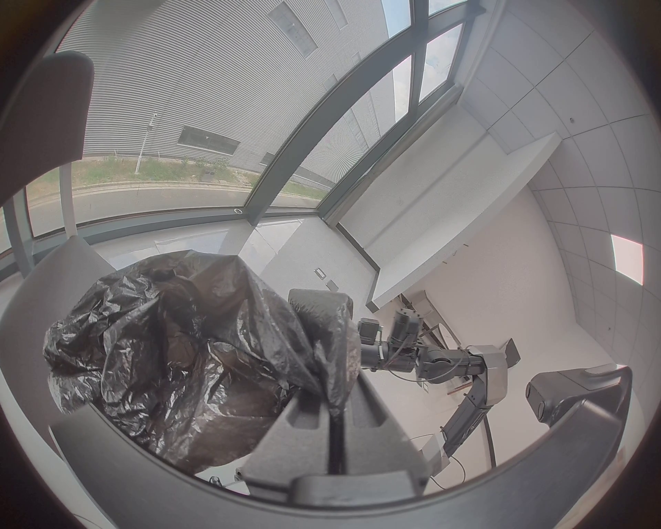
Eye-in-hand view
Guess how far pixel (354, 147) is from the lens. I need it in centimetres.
187.7 cm

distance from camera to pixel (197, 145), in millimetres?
638 mm

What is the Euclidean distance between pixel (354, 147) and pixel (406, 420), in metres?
2.782 m

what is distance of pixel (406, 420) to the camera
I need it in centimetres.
108.6 cm

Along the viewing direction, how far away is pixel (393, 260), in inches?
109.8 in

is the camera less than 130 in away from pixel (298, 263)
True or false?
true

